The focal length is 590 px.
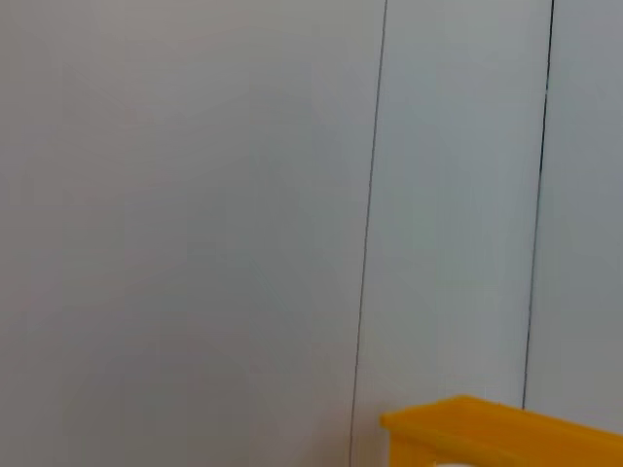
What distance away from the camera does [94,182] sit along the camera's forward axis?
0.39 meters

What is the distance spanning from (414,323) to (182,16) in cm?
40.9

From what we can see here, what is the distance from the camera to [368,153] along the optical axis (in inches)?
23.08

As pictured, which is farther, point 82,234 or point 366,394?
point 366,394

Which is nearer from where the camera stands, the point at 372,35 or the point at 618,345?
the point at 372,35

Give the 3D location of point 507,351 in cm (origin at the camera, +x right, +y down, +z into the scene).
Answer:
(28.8, 16.5, 84.9)

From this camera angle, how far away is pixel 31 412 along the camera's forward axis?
366 millimetres

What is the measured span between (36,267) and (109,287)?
0.05 meters

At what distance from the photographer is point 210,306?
18.11 inches

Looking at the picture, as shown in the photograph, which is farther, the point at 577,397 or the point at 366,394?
the point at 577,397

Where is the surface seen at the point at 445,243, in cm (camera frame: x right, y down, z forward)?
(16.6, 0.9, 70.5)

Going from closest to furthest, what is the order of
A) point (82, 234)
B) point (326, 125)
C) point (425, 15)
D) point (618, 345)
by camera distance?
point (82, 234) → point (326, 125) → point (425, 15) → point (618, 345)

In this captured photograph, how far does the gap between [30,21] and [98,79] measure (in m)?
0.05

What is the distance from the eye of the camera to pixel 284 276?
514 mm

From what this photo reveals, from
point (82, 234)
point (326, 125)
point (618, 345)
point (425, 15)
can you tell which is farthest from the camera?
point (618, 345)

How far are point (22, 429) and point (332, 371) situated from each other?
0.934ft

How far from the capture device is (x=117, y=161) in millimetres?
397

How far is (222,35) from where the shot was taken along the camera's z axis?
452mm

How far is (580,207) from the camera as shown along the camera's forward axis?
33.30 inches

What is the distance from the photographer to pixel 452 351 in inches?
28.88

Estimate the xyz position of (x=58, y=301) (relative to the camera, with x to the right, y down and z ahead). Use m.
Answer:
(-0.154, 0.041, 0.375)

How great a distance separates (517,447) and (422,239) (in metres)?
0.23

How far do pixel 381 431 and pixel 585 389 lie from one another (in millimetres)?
367
